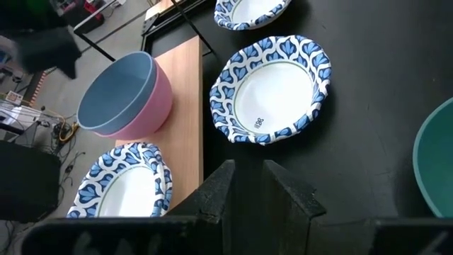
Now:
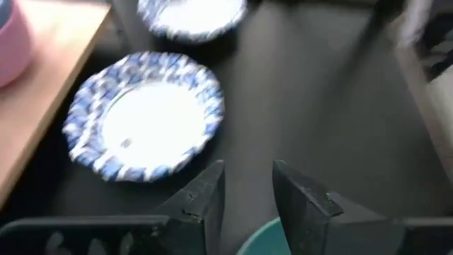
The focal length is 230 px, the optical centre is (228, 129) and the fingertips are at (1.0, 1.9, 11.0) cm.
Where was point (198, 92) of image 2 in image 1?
[298, 52]
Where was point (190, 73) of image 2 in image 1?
[284, 42]
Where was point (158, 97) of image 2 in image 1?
[265, 78]
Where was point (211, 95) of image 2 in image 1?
[311, 49]
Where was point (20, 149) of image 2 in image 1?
[197, 149]
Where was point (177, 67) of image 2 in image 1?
[271, 45]
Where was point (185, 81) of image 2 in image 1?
[282, 51]
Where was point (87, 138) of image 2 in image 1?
[232, 127]
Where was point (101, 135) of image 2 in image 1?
[239, 122]
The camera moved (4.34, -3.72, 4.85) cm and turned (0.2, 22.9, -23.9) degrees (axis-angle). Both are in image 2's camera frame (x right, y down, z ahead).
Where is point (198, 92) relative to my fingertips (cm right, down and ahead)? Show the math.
Match in image 1: (298, 52)
Lens distortion: small
Without the rotation = (298, 52) rotated by (-0.2, -22.9, 23.9) degrees = (230, 72)
Parallax in x = 230 - 198 = 32 px
Pixels from centre = 230 - 228 = 2 px
Depth = (focal length * move right - pixels from centre * move ahead) / parallax = (230 * 4.34 - 2 * 4.85) / 32 = (998.2 - 9.7) / 32 = 988.5 / 32 = 30.9 cm
Right of the camera = (x - centre x) * depth / focal length = (198 - 228) * 30.9 / 230 = -4.0 cm
Down from the camera = (y - centre y) * depth / focal length = (92 - 129) * 30.9 / 230 = -5.0 cm
From the fingertips = (right, down, depth) - fingertips = (-4.0, -5.0, 30.9) - (1.0, 1.9, 11.0) = (-5.0, -6.9, 19.9) cm
Between the fingers? no
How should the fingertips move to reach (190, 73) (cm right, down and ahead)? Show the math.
Match in image 1: (284, 42)
Lens distortion: small
Without the rotation = (284, 42) rotated by (-0.2, -22.9, 23.9) degrees = (222, 57)
Parallax in x = 222 - 190 = 32 px
Pixels from centre = 222 - 228 = -6 px
Depth = (focal length * move right - pixels from centre * move ahead) / parallax = (230 * 4.34 - (-6) * 4.85) / 32 = (998.2 - (-29.1)) / 32 = 1027.3 / 32 = 32.1 cm
Right of the camera = (x - centre x) * depth / focal length = (190 - 228) * 32.1 / 230 = -5.3 cm
Down from the camera = (y - centre y) * depth / focal length = (73 - 129) * 32.1 / 230 = -7.8 cm
From the fingertips = (right, down, depth) - fingertips = (-5.3, -7.8, 32.1) - (1.0, 1.9, 11.0) = (-6.3, -9.7, 21.1) cm
Between the fingers? no
